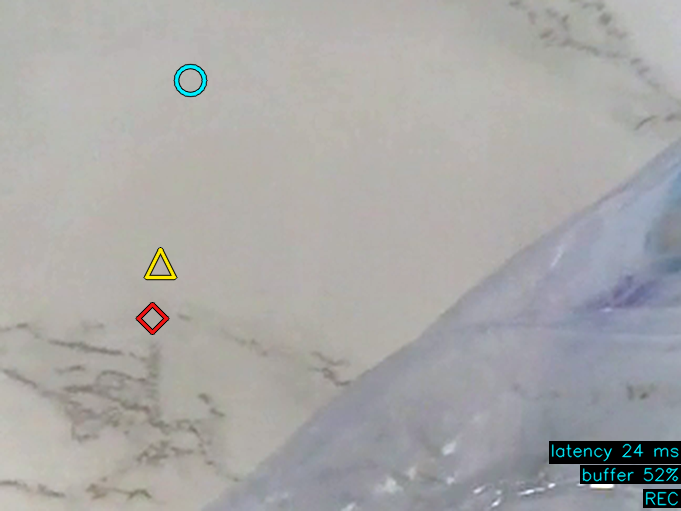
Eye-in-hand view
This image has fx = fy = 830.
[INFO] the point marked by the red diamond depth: 15.5 centimetres
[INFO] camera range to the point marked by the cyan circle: 16.4 centimetres
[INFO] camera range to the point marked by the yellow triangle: 15.7 centimetres
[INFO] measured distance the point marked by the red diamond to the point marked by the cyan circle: 4.6 centimetres
